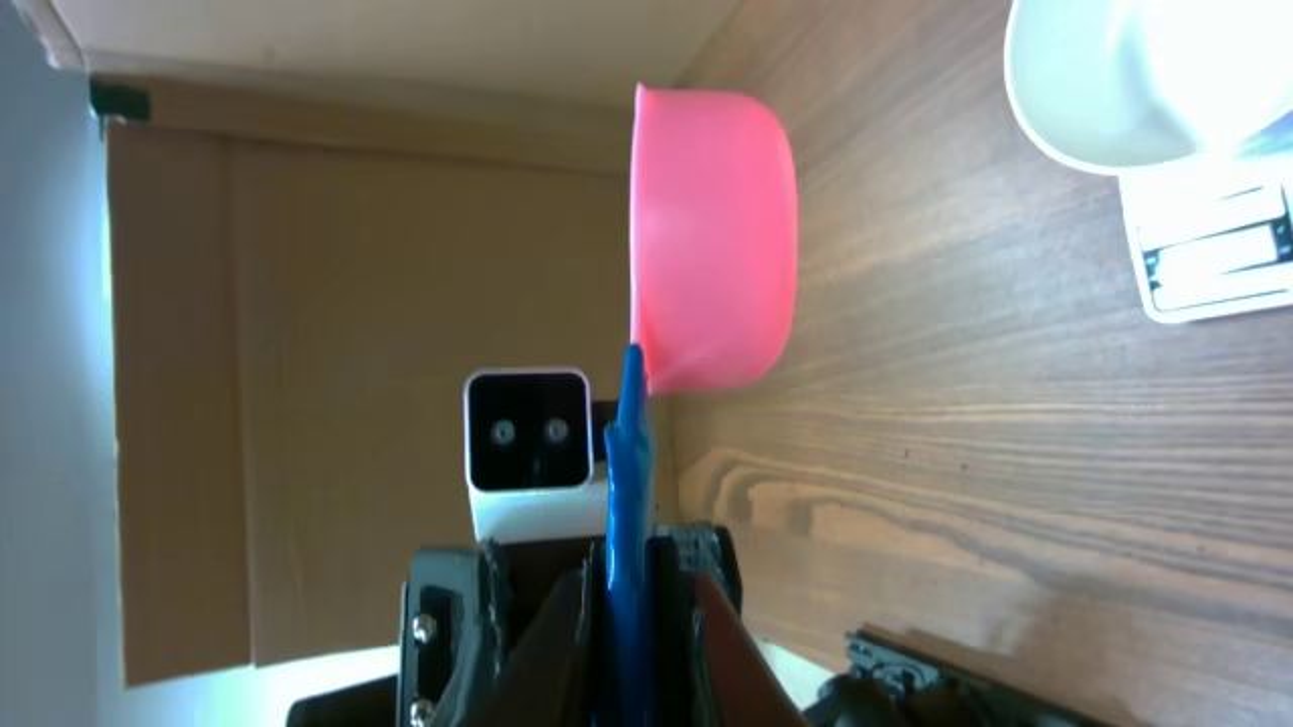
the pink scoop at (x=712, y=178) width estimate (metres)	0.03
